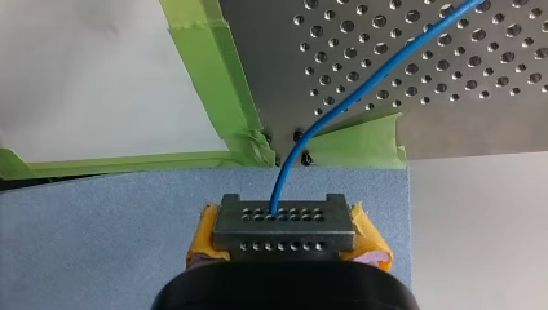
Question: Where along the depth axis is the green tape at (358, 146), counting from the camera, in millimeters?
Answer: Estimated at 322 millimeters.

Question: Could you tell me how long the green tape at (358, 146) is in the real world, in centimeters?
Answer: Maybe 7.5 centimeters.

